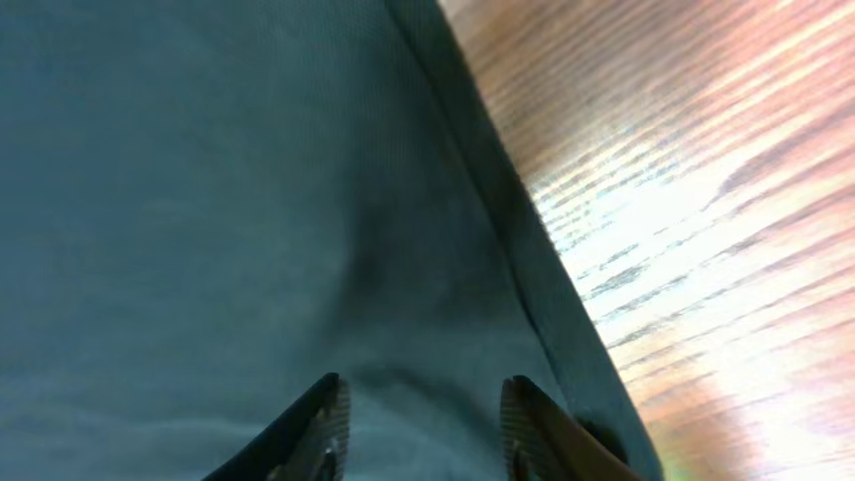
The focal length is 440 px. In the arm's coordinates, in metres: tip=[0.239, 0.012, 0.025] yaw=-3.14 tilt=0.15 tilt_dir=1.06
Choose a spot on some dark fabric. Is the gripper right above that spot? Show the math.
Dark fabric: at (271, 233)
Spot straight below the gripper: (433, 292)
Error right in the picture: about -0.044 m
Error up in the picture: about 0.018 m
Picture right, in the arm's axes = (cos(yaw), sin(yaw)) = (cos(-3.14), sin(-3.14)) = (-1.000, -0.002)
Picture up, in the arm's axes = (-sin(yaw), cos(yaw)) = (0.002, -1.000)
Move = error right * picture right + error up * picture up = -0.044 * (-1.000, -0.002) + 0.018 * (0.002, -1.000) = (0.044, -0.018) m
Goal = tip + move = (0.239, 0.012) + (0.044, -0.018) = (0.283, -0.006) m
Distance to move = sqrt(0.044^2 + (-0.018)^2) = 0.048 m
Lined up (within 0.02 m)? 0.048 >= 0.02, so no
